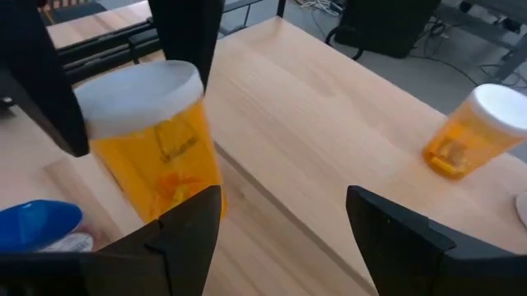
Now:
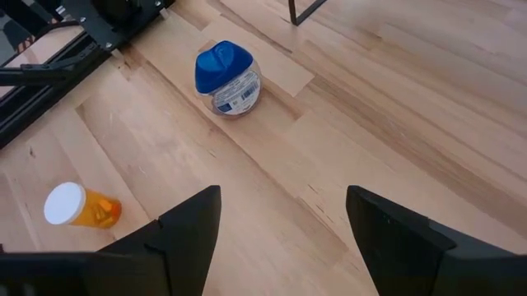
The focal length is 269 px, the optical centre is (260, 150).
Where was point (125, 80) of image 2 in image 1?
out of view
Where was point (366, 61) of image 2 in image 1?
[224, 220]
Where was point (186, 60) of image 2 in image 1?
[20, 177]
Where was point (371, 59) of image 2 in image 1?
[230, 219]
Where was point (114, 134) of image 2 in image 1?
out of view
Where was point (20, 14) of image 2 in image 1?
out of view
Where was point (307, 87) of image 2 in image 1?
hidden
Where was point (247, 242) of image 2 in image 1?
out of view
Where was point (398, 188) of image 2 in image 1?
out of view
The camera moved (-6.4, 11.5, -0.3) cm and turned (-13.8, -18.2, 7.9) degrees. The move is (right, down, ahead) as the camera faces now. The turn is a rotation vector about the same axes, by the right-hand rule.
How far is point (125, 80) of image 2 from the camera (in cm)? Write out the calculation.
Same point in image 1: out of view, so can't triangulate
Depth by eye ≈ 42.4 cm
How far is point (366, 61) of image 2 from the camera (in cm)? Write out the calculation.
Same point in image 1: (224, 220)
Lens distortion: small
Without the rotation = (224, 220) rotated by (13.8, 18.2, -7.9) degrees = (316, 152)
Parallax in y = 152 − 61 = 91 px
Pixels from centre = 152 − 150 = 2 px
Depth = (focal length × move down − pixels from centre × move ahead) ÷ parallax = (269 × 11.5 − 2 × (-0.3)) ÷ 91 = (3093.5 − (-0.6)) ÷ 91 = 3094.1 ÷ 91 = 34.0 cm
